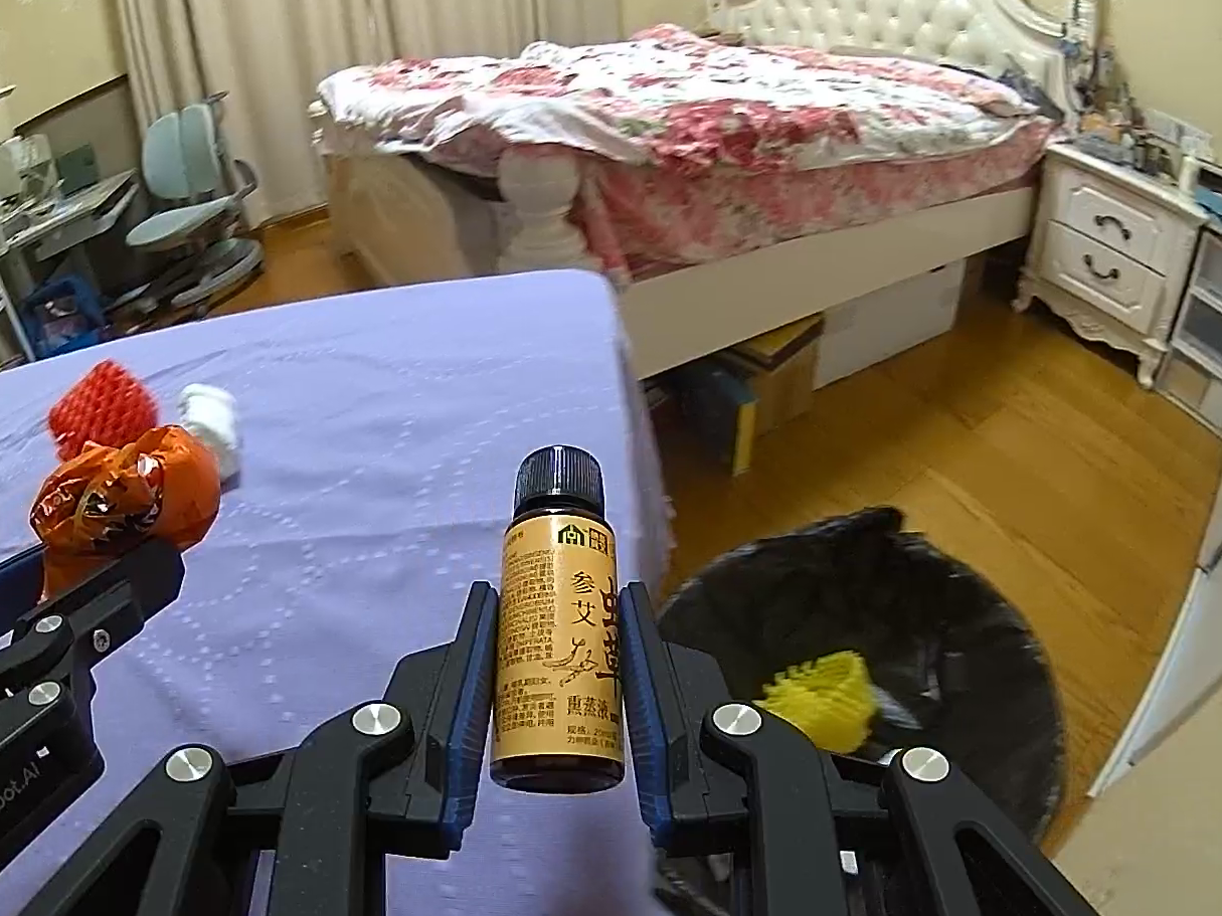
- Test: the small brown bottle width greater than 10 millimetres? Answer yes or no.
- Yes.
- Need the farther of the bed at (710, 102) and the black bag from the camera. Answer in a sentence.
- The bed is the farther one.
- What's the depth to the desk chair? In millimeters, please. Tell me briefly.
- Depth: 2078 millimetres.
